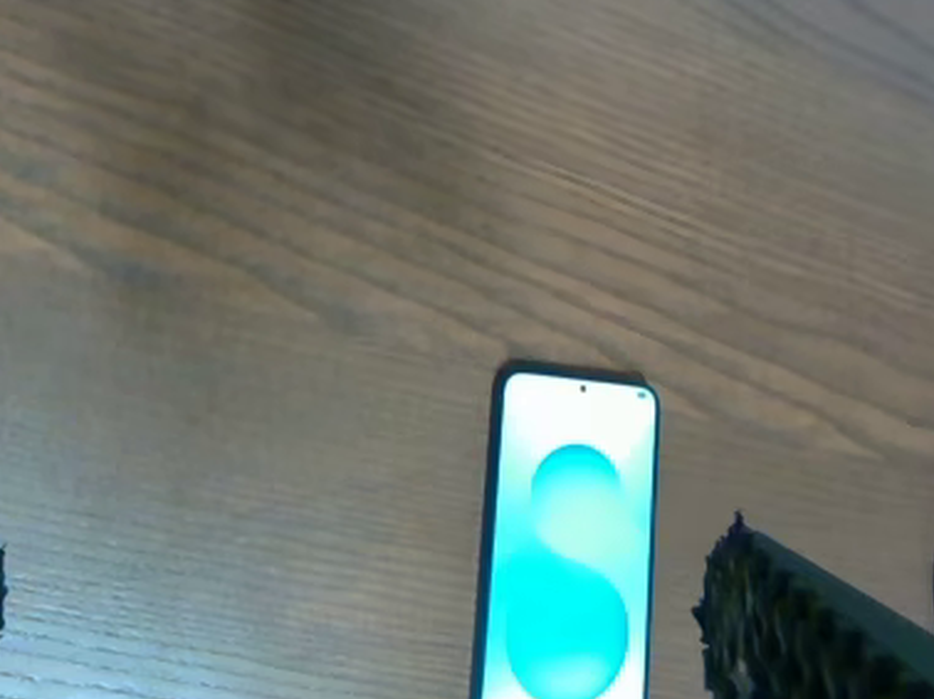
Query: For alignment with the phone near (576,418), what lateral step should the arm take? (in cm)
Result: 9.0 cm to the right
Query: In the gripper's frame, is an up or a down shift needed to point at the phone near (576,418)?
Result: down
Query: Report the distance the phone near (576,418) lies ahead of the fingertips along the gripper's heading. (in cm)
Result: 20.2 cm
